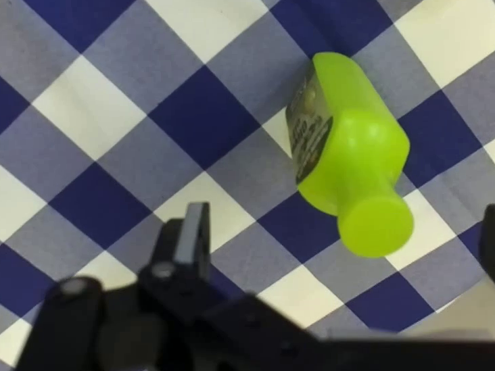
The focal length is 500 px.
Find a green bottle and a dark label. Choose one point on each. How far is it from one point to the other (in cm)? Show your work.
Green bottle: pixel (347, 136), depth ≈ 17.1 cm
Dark label: pixel (308, 114), depth ≈ 21.0 cm
Offset in the image plane ≈ 1.4 cm
Depth offset = 21.0 - 17.1 = 3.9 cm
Distance = √(offset in the image plane² + depth offset²) = √(1.4² + 3.9²) = 4.1 cm
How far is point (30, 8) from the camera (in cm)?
23.4
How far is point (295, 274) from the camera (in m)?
0.31
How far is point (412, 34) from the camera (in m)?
0.24
